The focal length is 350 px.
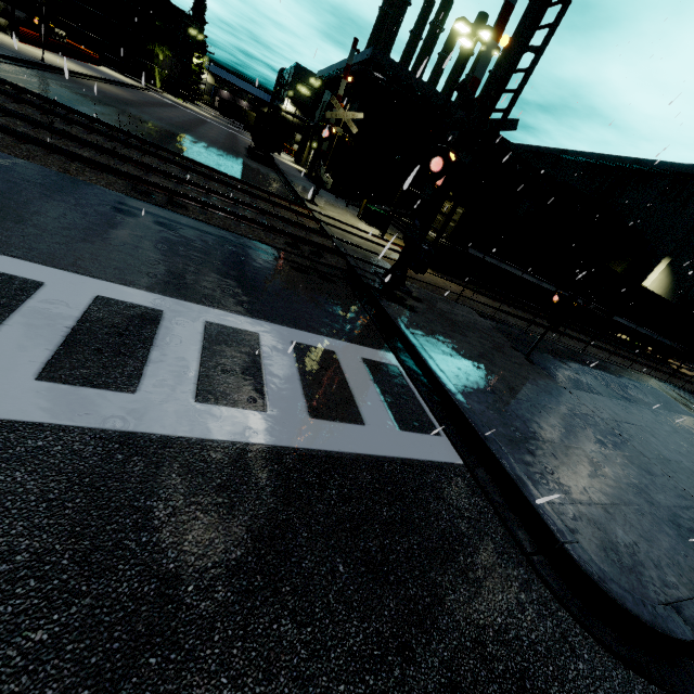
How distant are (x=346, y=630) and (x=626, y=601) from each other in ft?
10.6

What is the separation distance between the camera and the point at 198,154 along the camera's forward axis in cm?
1908

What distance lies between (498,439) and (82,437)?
5395mm

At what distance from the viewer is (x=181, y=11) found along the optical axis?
56125 mm

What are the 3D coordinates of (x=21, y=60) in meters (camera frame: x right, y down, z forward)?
(-17.99, -15.83, 19.16)

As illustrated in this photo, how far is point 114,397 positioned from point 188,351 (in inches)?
46.9

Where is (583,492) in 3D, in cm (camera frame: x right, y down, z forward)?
(361, 222, 529)

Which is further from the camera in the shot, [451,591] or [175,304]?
[175,304]

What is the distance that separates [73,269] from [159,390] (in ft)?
9.11

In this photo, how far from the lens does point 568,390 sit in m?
9.62

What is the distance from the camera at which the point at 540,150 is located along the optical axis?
4781 centimetres

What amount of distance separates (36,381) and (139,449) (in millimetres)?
1220

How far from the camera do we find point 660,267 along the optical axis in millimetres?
33469

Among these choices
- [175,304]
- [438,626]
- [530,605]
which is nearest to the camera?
[438,626]

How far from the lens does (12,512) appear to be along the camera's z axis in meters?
2.36

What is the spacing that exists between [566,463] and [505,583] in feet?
10.2

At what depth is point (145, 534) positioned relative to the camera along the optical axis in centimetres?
258

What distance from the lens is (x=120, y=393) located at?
356 centimetres

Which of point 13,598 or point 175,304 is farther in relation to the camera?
point 175,304

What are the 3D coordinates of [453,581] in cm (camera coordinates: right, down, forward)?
(103, 227, 335)

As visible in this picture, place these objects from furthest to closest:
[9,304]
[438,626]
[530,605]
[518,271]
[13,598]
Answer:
[518,271] → [9,304] → [530,605] → [438,626] → [13,598]

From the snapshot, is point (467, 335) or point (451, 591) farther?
point (467, 335)

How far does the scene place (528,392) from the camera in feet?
26.7
